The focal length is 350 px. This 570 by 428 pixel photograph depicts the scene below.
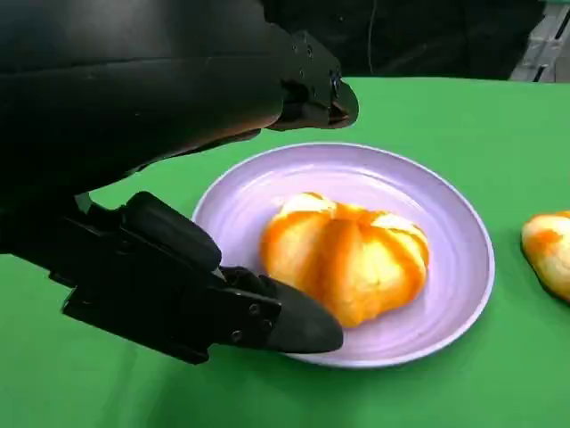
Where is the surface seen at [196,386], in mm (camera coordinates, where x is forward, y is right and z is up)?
(184, -49, -91)

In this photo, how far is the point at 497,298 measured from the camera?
22.7 cm

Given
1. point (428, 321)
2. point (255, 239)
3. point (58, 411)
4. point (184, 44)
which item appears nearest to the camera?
point (184, 44)

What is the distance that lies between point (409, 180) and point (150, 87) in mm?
263

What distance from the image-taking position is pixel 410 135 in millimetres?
386

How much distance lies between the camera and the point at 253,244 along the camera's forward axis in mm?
249

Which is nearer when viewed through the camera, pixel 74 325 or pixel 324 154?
pixel 74 325

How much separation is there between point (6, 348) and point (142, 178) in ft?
0.543

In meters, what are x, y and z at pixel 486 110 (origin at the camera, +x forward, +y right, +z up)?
(0.436, 0.247, 0.132)

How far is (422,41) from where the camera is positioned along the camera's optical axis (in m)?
0.855

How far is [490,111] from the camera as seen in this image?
43.4 cm

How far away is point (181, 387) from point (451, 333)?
0.475ft

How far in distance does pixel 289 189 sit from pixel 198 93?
0.227 m

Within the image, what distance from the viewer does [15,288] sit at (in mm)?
228

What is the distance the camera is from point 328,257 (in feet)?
0.639

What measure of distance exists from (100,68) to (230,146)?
12.10 inches

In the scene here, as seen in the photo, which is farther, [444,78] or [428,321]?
[444,78]

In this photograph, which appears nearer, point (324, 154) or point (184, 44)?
point (184, 44)

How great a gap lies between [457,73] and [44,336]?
40.00 inches

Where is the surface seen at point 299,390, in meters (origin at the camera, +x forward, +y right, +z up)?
(0.184, 0.005, -0.092)

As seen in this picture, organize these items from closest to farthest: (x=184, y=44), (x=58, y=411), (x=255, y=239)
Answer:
1. (x=184, y=44)
2. (x=58, y=411)
3. (x=255, y=239)

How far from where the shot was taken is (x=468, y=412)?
0.578 ft

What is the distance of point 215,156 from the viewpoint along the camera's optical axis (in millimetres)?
346
